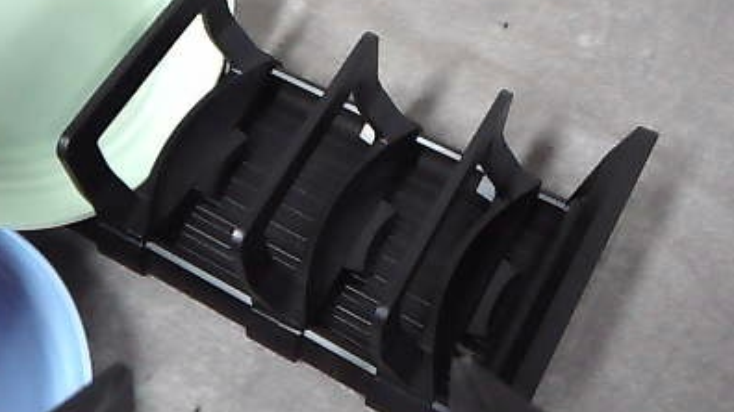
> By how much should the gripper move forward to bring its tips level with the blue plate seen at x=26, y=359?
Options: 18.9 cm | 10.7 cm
18.9 cm
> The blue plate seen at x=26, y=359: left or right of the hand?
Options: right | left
left
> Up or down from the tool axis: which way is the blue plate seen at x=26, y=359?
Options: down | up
down
